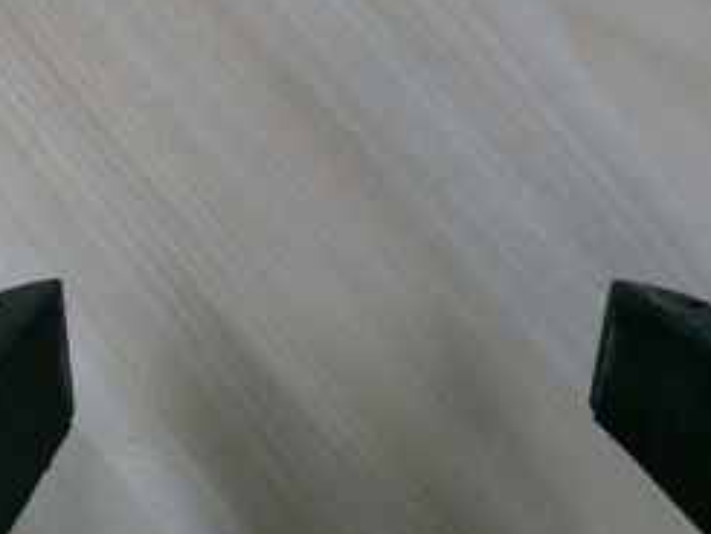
camera range to the spot at 262,259 ... 12.9 cm
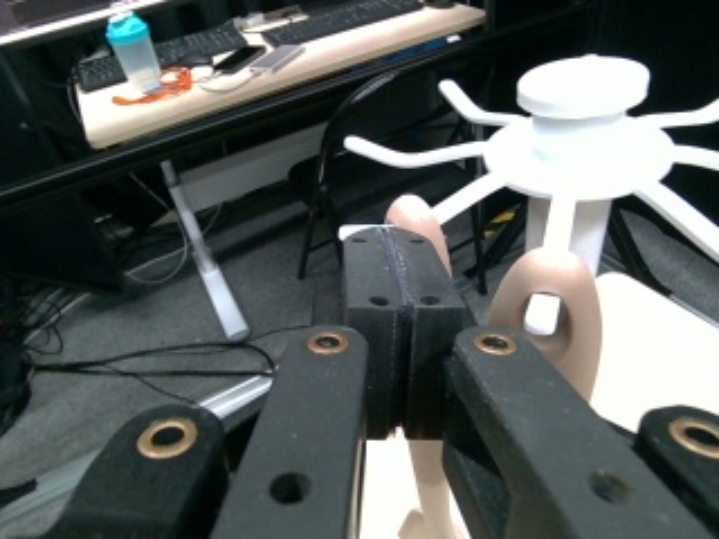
camera range to the spot at 14,124 ... 118.0 cm
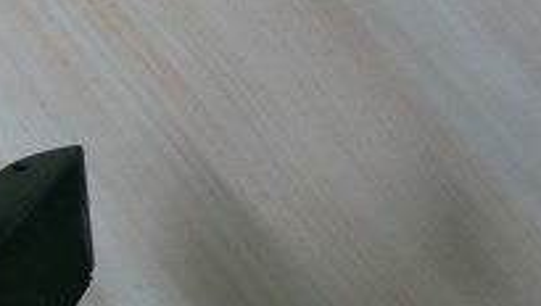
camera range to the spot at 537,241 ... 12.1 cm
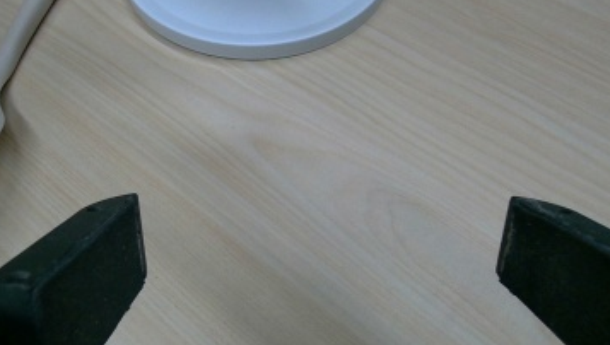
camera range to the spot at 43,0 ... 26.0 cm
